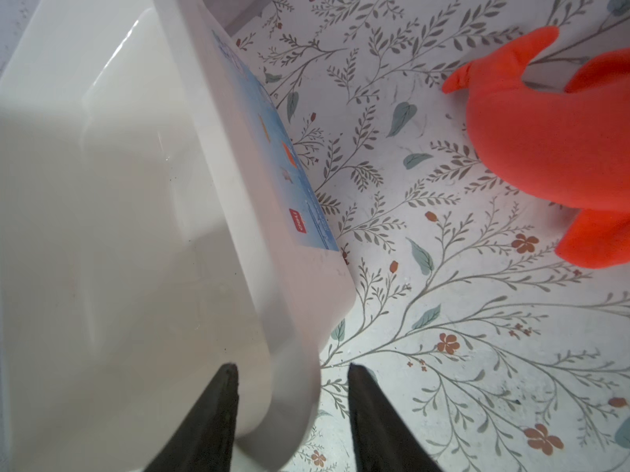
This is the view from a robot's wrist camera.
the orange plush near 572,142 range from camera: 151 millimetres.
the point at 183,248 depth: 299 millimetres.
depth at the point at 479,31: 222 millimetres.
